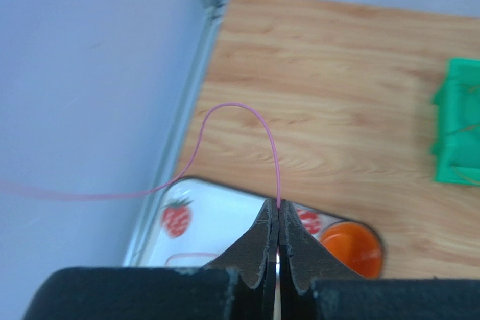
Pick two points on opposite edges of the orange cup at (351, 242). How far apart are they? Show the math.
Physical span ≈ 8.8 cm
Endpoints: (329, 226), (382, 264)
Apparent span = √((382 − 329)² + (264 − 226)²) = 65 px
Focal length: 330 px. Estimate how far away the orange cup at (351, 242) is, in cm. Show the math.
Distance = focal length × physical span / apparent span = 330 × 8.8 / 65 = 44.7 cm
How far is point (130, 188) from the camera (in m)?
0.549
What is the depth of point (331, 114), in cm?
56.9
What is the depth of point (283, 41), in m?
0.620
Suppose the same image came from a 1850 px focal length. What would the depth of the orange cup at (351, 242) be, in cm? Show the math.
Distance = focal length × physical span / apparent span = 1850 × 8.8 / 65 = 250.5 cm
